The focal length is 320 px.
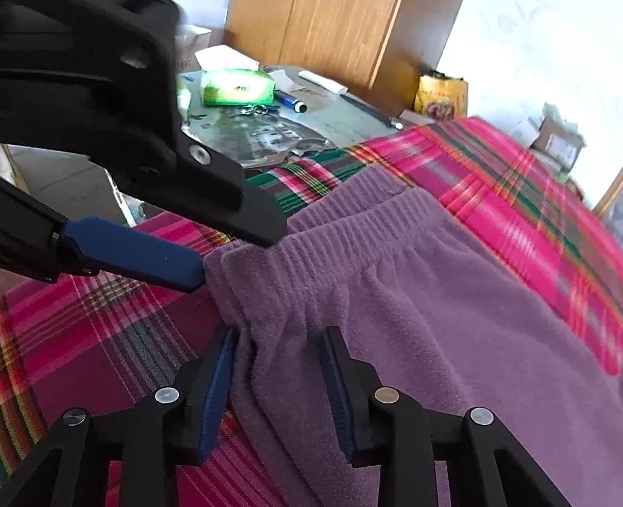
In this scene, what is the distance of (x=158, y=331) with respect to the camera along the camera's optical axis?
116 millimetres

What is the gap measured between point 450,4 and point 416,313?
4.525 ft

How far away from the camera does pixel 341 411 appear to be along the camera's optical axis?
0.077 meters

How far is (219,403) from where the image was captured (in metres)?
0.081

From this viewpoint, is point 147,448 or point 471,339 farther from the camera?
point 471,339

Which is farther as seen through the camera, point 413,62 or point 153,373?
point 413,62

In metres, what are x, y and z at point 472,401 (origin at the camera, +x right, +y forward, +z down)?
(0.071, 0.115, 0.063)

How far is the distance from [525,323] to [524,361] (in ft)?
0.079

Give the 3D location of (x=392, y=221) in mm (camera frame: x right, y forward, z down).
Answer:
(42, 161, -17)

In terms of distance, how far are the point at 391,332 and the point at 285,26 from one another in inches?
49.47

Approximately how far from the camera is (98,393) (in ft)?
0.299

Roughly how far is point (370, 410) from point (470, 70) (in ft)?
4.951

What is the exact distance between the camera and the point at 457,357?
13.0cm

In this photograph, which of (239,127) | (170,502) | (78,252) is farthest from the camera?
(239,127)

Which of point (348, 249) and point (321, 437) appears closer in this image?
point (321, 437)

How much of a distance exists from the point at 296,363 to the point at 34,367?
0.109m

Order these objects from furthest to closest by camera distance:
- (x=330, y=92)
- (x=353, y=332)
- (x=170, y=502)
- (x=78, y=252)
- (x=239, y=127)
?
(x=330, y=92) > (x=239, y=127) > (x=353, y=332) > (x=78, y=252) > (x=170, y=502)

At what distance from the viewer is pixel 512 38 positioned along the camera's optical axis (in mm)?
896

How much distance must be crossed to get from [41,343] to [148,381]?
53 mm

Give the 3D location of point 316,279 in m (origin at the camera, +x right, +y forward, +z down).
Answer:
(0.002, 0.130, 0.011)

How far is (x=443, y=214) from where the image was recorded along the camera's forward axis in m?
0.178

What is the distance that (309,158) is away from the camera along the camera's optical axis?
0.230 m

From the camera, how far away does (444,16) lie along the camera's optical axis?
0.927 meters
